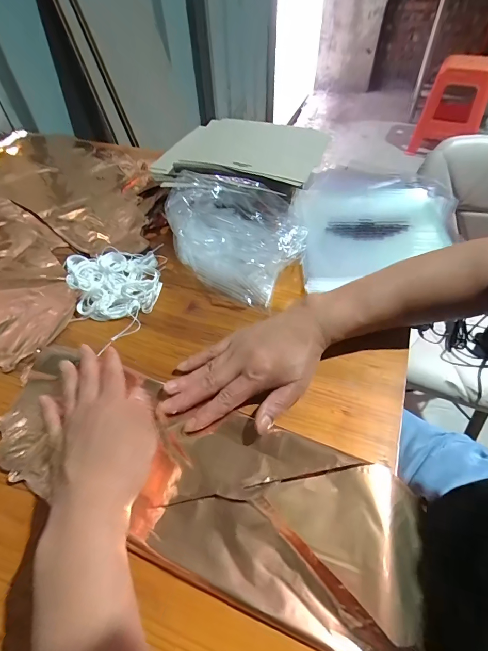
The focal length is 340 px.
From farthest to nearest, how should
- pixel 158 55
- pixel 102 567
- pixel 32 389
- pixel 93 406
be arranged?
pixel 158 55, pixel 32 389, pixel 93 406, pixel 102 567

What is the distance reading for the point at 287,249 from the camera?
411 mm

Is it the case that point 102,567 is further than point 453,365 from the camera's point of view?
No

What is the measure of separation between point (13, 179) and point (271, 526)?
0.734 meters

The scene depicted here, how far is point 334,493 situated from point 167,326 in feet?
0.802

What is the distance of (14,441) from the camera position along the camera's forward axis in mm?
308

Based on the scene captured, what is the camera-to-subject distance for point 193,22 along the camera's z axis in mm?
1401

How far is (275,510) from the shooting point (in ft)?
0.882

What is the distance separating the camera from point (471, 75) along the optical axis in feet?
5.684

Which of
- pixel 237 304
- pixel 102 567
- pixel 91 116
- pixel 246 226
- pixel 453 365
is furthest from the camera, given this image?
pixel 91 116

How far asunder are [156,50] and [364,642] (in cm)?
131.5

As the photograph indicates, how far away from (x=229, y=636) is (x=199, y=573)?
0.041 meters

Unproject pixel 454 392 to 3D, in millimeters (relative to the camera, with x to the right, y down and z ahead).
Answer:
(407, 129, 655)

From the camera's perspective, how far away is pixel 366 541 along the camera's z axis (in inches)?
10.14

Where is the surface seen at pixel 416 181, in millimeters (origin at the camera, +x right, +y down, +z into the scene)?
(294, -246, 581)

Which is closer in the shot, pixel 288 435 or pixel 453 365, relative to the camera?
pixel 288 435

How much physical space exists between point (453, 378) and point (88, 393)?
66.0cm

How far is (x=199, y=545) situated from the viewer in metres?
0.256

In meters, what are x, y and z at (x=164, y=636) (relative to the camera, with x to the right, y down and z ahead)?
(-0.053, 0.207, 0.226)

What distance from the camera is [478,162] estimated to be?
0.780m

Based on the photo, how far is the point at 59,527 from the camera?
0.208m

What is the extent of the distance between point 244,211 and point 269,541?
39.1cm

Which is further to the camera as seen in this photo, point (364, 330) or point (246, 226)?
point (246, 226)
